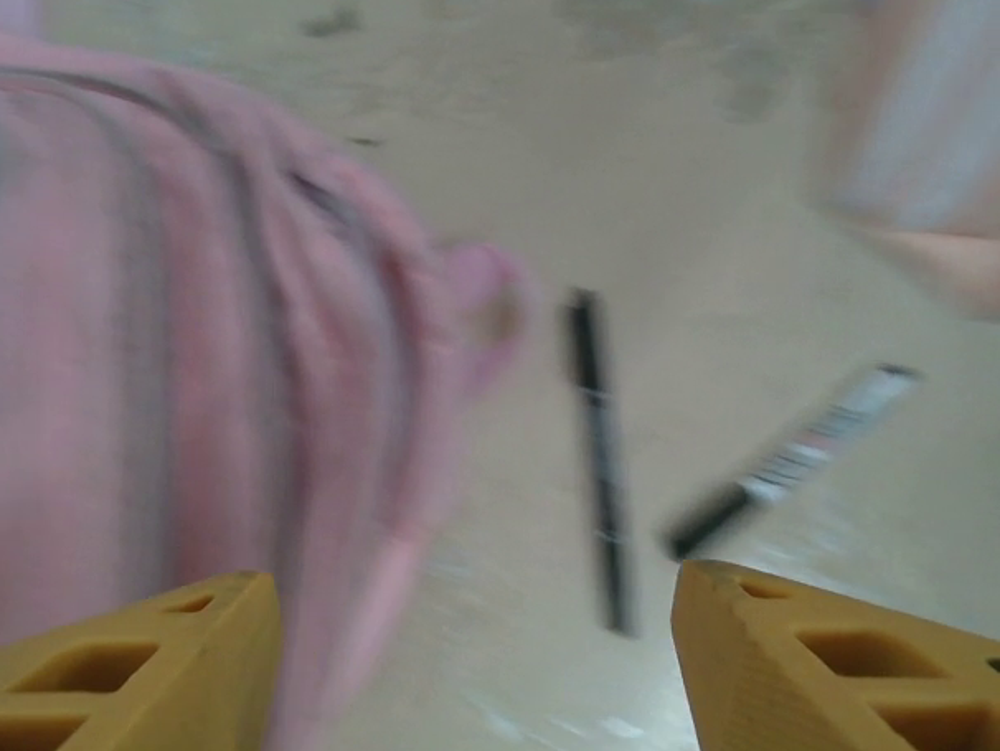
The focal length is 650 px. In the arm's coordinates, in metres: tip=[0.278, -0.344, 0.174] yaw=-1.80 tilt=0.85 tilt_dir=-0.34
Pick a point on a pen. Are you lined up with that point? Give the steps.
Pen: at (599, 462)
Where the gripper would land if it went straight down: (417, 606)
Offset right in the image ~ 0.073 m
Offset up in the image ~ 0.056 m
Image right, in the arm's axes = (cos(yaw), sin(yaw)) = (cos(-1.80), sin(-1.80)) = (-0.227, -0.974)
Image up, in the arm's axes = (-sin(yaw), cos(yaw)) = (0.974, -0.227)
Move = offset right * image right + offset up * image up = 0.073 * (-0.227, -0.974) + 0.056 * (0.974, -0.227) = (0.038, -0.084) m
Target = tip + move = (0.278, -0.344) + (0.038, -0.084) = (0.316, -0.428) m
Length of the move = sqrt(0.038**2 + (-0.084)**2) = 0.092 m
Lined up (within 0.02 m)? 0.092 >= 0.02, so no
